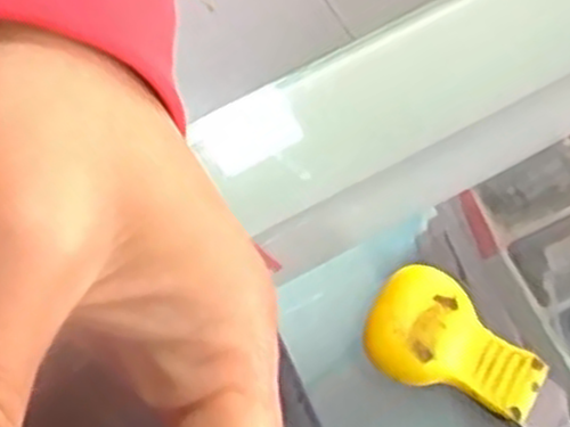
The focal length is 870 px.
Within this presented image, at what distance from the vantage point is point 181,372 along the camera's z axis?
14.1 cm

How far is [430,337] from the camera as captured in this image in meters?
0.286

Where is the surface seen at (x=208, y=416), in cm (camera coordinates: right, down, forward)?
(-1.3, 3.3, 14.0)

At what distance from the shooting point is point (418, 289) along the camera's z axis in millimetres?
291

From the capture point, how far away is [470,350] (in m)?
0.291

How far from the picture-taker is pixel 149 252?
0.446ft

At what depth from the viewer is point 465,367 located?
0.953 ft

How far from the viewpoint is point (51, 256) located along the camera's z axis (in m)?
0.124

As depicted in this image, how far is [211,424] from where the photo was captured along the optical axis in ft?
0.459

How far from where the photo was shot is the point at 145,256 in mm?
136
